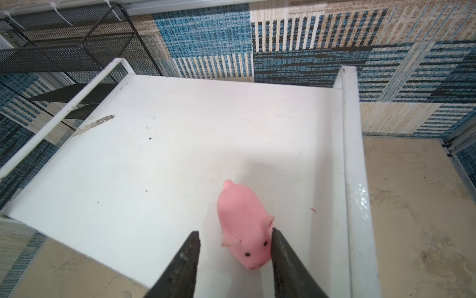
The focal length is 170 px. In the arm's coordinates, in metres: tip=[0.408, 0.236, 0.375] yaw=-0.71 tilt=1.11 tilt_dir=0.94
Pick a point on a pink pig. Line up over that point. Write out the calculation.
Pink pig: at (245, 219)
Going straight down, the gripper lands at: (233, 242)
Error right in the image ≈ 0.008 m
Error up in the image ≈ 0.011 m
Image right, in the arm's axes = (cos(yaw), sin(yaw)) = (cos(-0.71), sin(-0.71)) = (0.758, -0.652)
Image up, in the arm's axes = (-sin(yaw), cos(yaw)) = (0.652, 0.758)
Move = error right × image right + error up × image up = 0.008 × (0.758, -0.652) + 0.011 × (0.652, 0.758) = (0.013, 0.003) m
Goal = tip + move = (0.408, 0.236) + (0.013, 0.003) = (0.421, 0.239) m
Length of the move = √(0.013² + 0.003²) = 0.013 m
Lined up before moving (within 0.02 m)? 0.013 < 0.02, so yes
